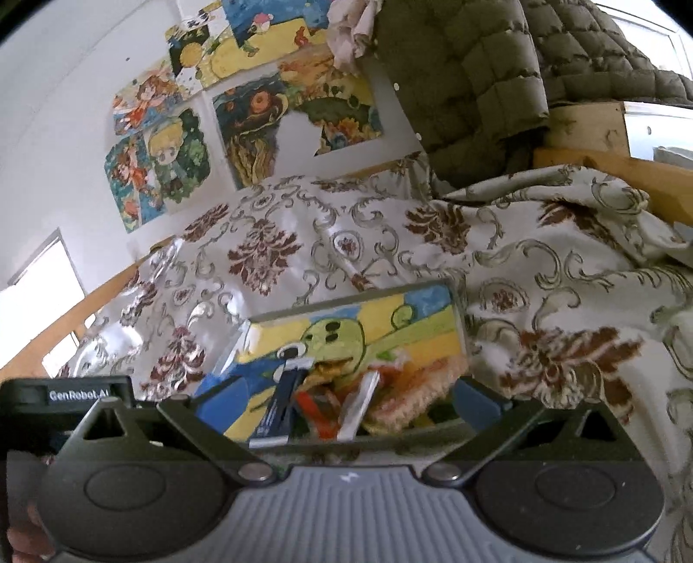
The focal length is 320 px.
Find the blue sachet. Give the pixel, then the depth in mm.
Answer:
(282, 407), 352 mm

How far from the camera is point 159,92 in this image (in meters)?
0.86

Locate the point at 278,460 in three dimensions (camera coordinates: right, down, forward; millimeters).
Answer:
(-78, 173, 312)

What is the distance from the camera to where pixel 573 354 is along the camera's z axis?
0.744 feet

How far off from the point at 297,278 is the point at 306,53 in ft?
2.69

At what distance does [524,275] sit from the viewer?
36.7 centimetres

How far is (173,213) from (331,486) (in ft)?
4.23

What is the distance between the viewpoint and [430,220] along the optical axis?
611 millimetres

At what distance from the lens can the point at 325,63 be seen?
84.8cm

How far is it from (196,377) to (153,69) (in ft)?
3.85

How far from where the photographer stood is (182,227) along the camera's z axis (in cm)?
110.0

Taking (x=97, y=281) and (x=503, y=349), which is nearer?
(x=503, y=349)

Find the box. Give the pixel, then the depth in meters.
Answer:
(412, 342), 0.412 meters

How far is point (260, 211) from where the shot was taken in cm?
71.7

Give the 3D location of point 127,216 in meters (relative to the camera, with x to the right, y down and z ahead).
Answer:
(-0.940, -0.353, 1.082)

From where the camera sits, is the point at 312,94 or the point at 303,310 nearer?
the point at 303,310

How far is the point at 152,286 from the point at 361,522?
858mm

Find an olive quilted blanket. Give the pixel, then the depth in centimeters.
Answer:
(477, 87), 45.6 centimeters

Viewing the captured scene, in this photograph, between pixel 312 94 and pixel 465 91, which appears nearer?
pixel 465 91

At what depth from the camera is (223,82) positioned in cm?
86.8
